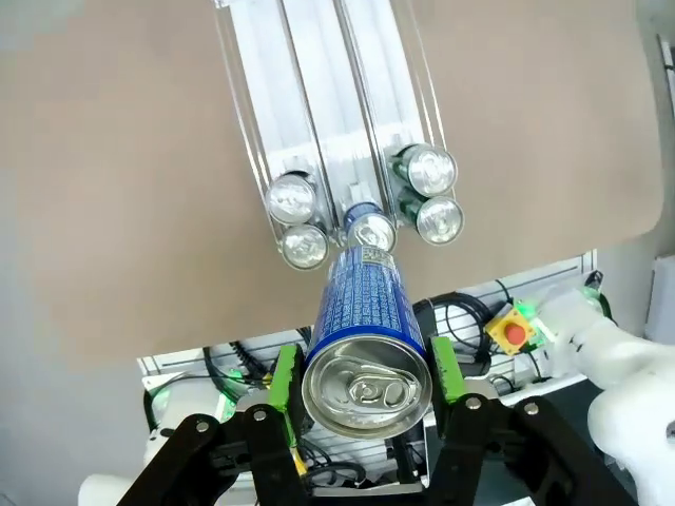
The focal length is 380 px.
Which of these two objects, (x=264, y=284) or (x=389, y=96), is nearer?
(x=389, y=96)

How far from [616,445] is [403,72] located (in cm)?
60.8

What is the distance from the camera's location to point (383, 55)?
0.46m

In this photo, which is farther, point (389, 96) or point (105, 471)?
point (105, 471)

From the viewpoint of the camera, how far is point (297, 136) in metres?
0.49

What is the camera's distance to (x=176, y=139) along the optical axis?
0.49 metres

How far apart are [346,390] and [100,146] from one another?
0.55 metres

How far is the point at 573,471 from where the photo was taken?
7.0 centimetres

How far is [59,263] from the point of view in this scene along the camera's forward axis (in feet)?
1.76

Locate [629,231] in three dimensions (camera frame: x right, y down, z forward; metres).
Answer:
(0.532, -0.047, 0.549)

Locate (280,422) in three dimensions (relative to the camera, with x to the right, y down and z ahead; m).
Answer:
(-0.017, 0.051, 0.110)

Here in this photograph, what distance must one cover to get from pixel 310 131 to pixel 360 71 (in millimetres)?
105

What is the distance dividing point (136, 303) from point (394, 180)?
44.5 cm

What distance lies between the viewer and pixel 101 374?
165.2 cm

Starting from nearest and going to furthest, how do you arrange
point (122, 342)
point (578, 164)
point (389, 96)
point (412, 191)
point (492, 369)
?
1. point (412, 191)
2. point (389, 96)
3. point (578, 164)
4. point (122, 342)
5. point (492, 369)

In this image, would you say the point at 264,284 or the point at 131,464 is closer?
the point at 264,284

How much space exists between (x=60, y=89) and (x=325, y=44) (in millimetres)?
423

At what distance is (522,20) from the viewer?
0.45m

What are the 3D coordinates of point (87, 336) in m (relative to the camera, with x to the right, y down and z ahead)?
(-0.451, 0.144, 0.579)

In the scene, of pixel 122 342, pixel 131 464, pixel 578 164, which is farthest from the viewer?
pixel 131 464

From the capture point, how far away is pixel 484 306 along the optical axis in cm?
73.3

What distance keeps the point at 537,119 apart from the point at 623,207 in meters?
0.24

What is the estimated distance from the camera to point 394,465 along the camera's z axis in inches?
33.59
